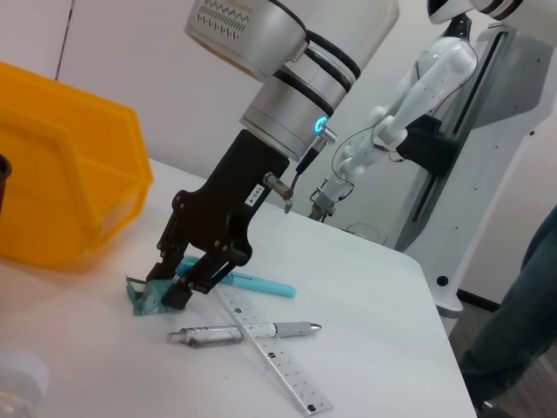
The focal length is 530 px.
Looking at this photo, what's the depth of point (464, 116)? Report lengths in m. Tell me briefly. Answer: The camera is separated from point (464, 116) by 1.93 m.
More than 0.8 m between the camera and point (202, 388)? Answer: No.
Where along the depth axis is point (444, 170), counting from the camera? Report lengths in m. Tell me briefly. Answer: The distance from the camera to point (444, 170) is 1.97 m.
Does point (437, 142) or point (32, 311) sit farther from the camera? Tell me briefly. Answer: Seen from the camera, of point (437, 142) and point (32, 311) the further one is point (437, 142).
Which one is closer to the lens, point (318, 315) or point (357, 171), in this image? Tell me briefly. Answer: Of point (318, 315) and point (357, 171), the lower depth value goes to point (318, 315).
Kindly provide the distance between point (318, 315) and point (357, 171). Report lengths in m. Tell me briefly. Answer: The Euclidean distance from point (318, 315) to point (357, 171) measures 1.47 m.
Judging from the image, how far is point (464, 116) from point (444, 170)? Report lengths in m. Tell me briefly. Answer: The vector from point (464, 116) to point (444, 170) has a length of 0.20 m.
